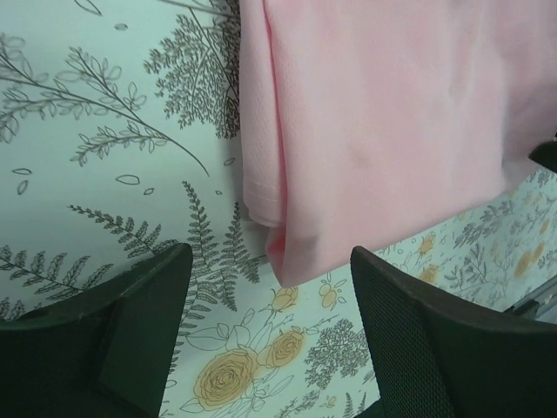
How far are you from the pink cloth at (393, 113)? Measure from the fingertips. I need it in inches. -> 3.9 inches
